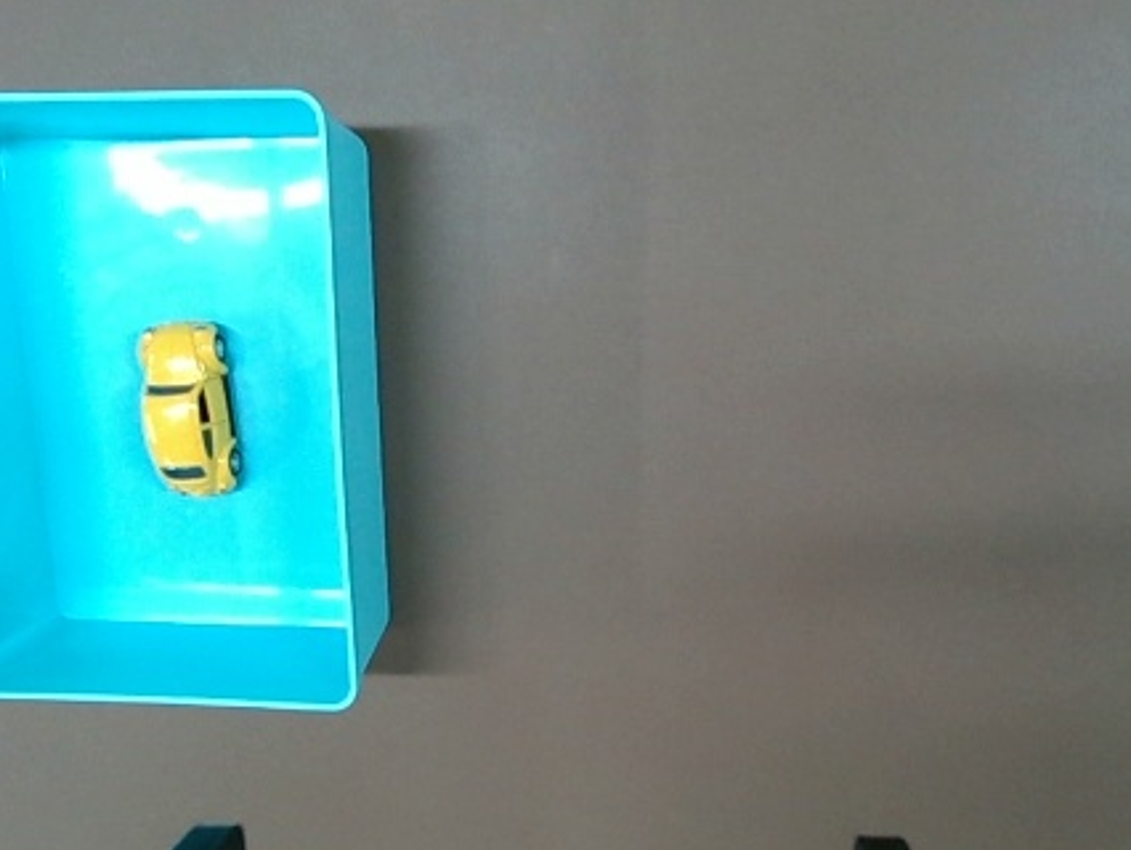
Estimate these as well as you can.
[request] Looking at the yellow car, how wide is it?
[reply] Roughly 0.049 metres.
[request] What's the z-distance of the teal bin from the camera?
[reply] 0.613 metres or so.
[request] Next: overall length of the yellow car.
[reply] Somewhere around 0.104 metres.
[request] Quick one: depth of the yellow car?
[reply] About 0.600 metres.
